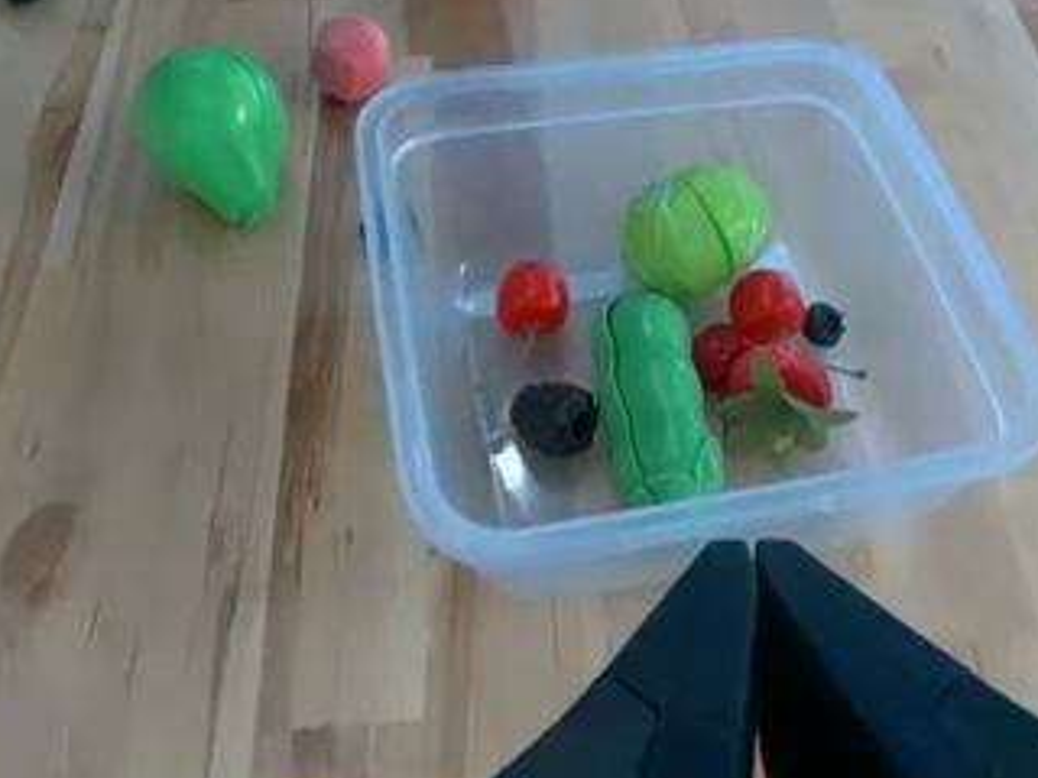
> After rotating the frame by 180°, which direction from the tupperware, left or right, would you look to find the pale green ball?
right
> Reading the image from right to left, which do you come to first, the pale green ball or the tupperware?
the tupperware
